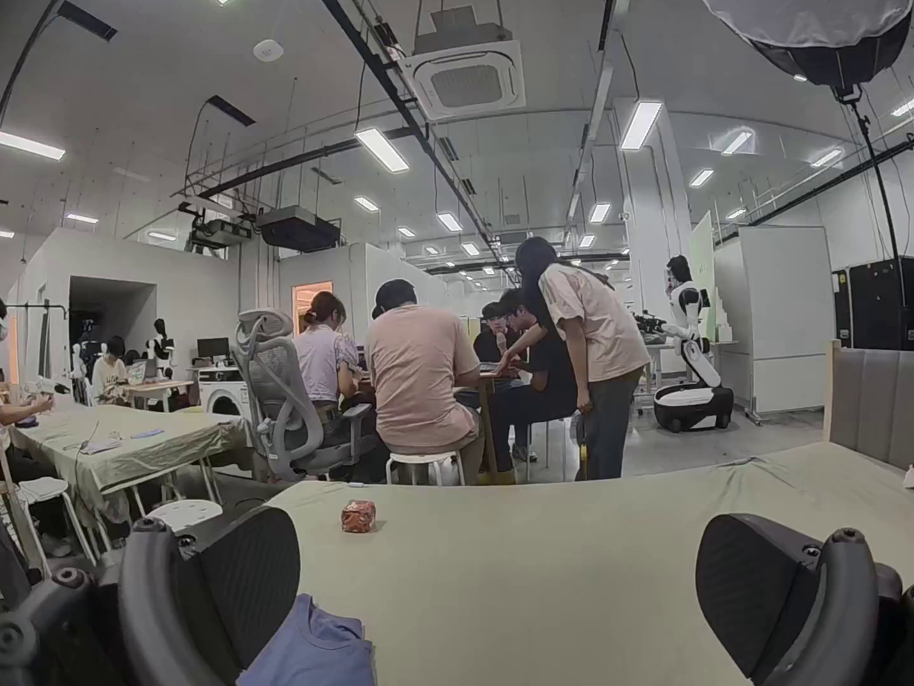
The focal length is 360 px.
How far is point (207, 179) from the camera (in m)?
4.46
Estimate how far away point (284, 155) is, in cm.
457.3
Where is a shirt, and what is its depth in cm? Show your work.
Position in the image: (420, 349)
Endpoints: (415, 305), (435, 448)
Span in pixels = √((435 − 415)² + (448 − 305)²) = 144 px
Real span ≈ 62.2 cm
Depth = focal length × real span ÷ span in pixels = 360 × 62.2 ÷ 144 = 155.5 cm
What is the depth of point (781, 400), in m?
2.64
